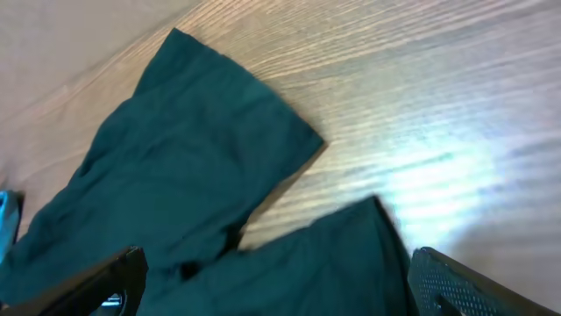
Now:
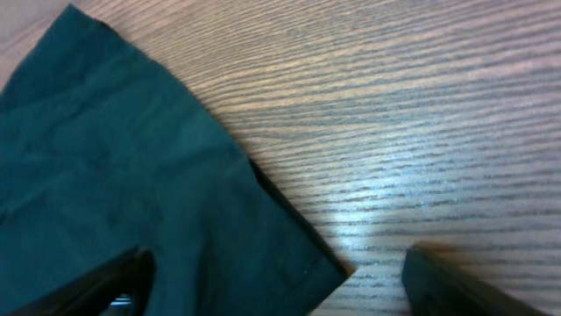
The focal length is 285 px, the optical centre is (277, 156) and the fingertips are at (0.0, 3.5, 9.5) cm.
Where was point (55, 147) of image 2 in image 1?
[176, 109]
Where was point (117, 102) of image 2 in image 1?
[205, 81]
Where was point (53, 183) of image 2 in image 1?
[175, 129]
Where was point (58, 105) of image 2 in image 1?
[172, 86]
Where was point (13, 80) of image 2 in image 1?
[144, 75]
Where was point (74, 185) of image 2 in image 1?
[189, 127]
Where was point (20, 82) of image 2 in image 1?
[148, 76]
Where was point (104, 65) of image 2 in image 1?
[194, 60]
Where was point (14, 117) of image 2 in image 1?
[148, 95]
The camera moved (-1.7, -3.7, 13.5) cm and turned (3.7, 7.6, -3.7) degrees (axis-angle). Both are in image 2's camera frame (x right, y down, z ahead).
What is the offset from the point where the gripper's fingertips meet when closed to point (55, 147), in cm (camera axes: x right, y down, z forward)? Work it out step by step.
Same point in image 1: (176, 109)
Lens distortion: small
Without the rotation = (176, 109) rotated by (-3.7, -7.6, 3.7) degrees = (135, 118)
Parallax in x = 135 − 55 = 80 px
Pixels from centre = 135 − 277 = -142 px
Depth = (focal length × move right − pixels from centre × move ahead) / parallax = (285 × (-1.7) − (-142) × 13.5) / 80 = (-484.5 − (-1917)) / 80 = 1432.5 / 80 = 17.9 cm
Right of the camera ≈ -14.1 cm
Down from the camera ≈ -0.6 cm
From the fingertips = (right, down, depth) − fingertips = (-14.1, -0.6, 17.9) − (0.0, 3.5, 9.5) = (-14.1, -4.1, 8.4) cm
If I closed now, would that point be between the fingertips? no
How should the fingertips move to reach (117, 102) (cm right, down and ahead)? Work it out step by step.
Same point in image 1: (205, 81)
Lens distortion: small
Without the rotation = (205, 81) rotated by (-3.7, -7.6, 3.7) degrees = (169, 92)
Parallax in x = 169 − 117 = 52 px
Pixels from centre = 169 − 277 = -108 px
Depth = (focal length × move right − pixels from centre × move ahead) / parallax = (285 × (-1.7) − (-108) × 13.5) / 52 = (-484.5 − (-1458)) / 52 = 973.5 / 52 = 18.7 cm
Right of the camera = (x − centre x) × depth / focal length = (117 − 277) × 18.7 / 285 = -10.5 cm
Down from the camera = (y − centre y) × depth / focal length = (102 − 156) × 18.7 / 285 = -3.5 cm
From the fingertips = (right, down, depth) − fingertips = (-10.5, -3.5, 18.7) − (0.0, 3.5, 9.5) = (-10.5, -7.0, 9.2) cm
If I closed now, would that point be between the fingertips? no
